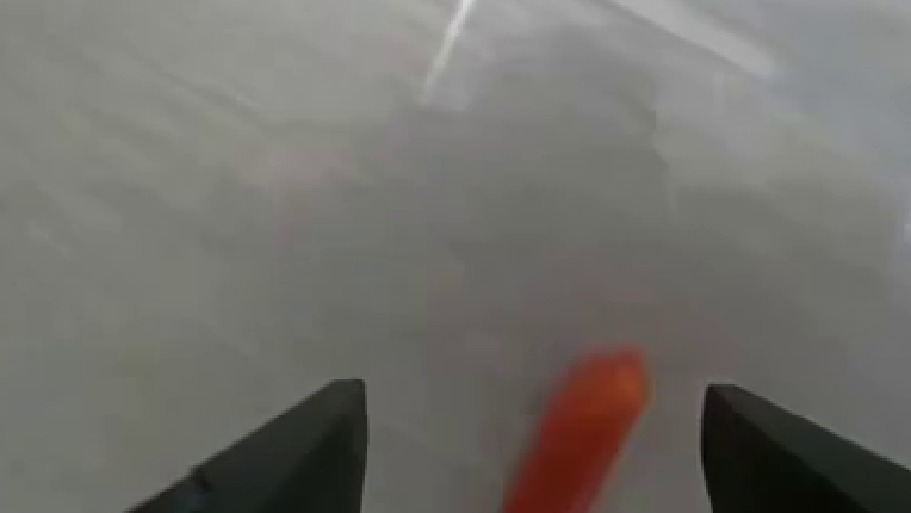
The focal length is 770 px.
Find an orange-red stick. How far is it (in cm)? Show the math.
Pixel: (559, 476)
Opposite edges: (520, 464), (592, 502)
Span in the image = sqrt((592 - 520)**2 + (502 - 464)**2) = 81 px
Physical span ~ 1.4 cm
Distance from the camera = focal length * physical span / span in the image = 770 * 1.4 / 81 = 13.3 cm
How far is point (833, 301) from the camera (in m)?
0.129
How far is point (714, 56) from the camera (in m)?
0.123
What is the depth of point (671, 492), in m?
0.139
